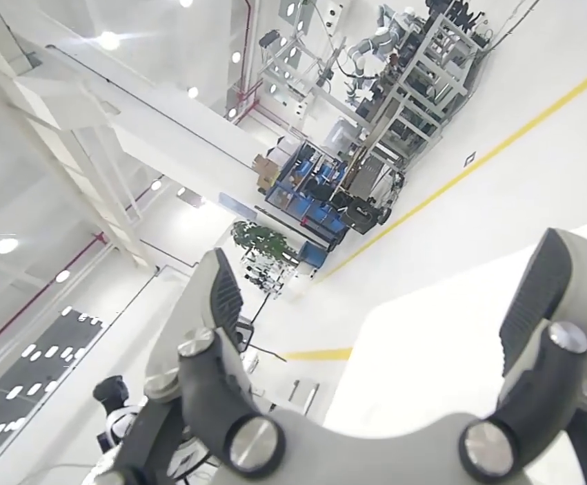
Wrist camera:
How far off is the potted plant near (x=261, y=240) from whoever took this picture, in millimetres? 6421 millimetres from the camera.
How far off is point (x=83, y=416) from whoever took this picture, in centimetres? About 648.9 centimetres.
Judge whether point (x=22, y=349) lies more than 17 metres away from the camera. Nope
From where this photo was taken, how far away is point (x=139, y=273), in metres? Approximately 7.614 metres.
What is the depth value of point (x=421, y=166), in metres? The camera is 3.520 metres from point (x=421, y=166).
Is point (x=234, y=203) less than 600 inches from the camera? Yep
